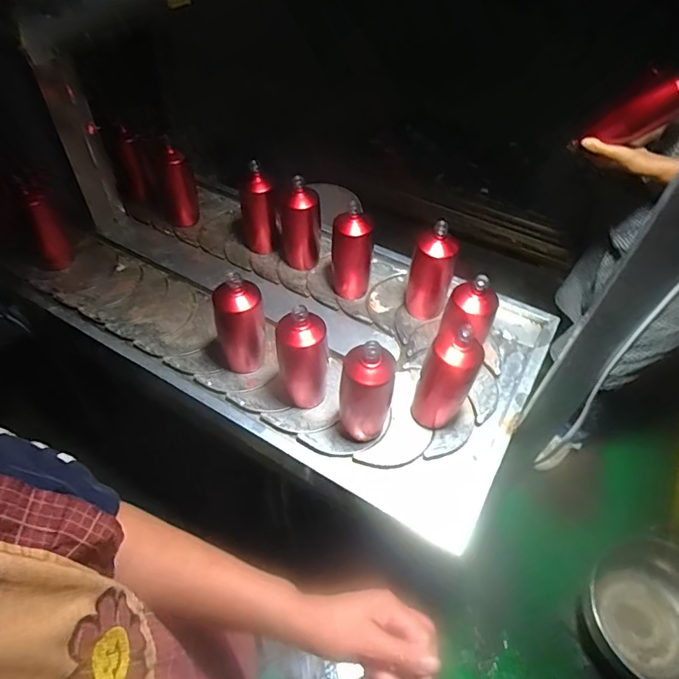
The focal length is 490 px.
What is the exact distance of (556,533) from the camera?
131.4cm

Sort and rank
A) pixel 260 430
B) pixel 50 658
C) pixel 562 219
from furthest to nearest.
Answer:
pixel 562 219
pixel 260 430
pixel 50 658

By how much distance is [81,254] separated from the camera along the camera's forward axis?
1074mm

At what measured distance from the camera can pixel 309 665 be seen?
3.944ft

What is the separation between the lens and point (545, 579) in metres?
1.28

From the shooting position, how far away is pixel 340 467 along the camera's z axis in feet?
2.62

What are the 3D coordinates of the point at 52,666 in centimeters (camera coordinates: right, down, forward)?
(-11.9, 13.6, 20.4)

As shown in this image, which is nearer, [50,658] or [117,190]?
[50,658]

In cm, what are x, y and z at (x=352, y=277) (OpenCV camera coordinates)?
(2.6, -12.7, 101.1)

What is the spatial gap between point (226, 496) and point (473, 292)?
34.15 inches

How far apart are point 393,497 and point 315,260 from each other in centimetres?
56.9

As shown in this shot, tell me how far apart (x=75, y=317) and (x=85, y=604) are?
84.8 centimetres

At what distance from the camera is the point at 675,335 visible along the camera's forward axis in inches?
42.47

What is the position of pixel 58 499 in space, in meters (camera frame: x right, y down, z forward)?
(-0.133, 0.076, 0.232)

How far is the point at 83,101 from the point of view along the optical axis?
40.09 inches

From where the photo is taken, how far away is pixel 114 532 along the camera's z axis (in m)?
0.26

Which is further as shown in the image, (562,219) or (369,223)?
(562,219)

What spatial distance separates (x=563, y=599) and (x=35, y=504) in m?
1.48

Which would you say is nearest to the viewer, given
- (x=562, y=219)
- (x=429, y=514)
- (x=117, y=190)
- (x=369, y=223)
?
(x=429, y=514)

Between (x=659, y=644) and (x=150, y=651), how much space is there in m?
1.38

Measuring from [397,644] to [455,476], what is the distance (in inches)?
16.76

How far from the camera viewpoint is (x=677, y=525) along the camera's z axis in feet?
5.02

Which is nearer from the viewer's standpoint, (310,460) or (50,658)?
(50,658)
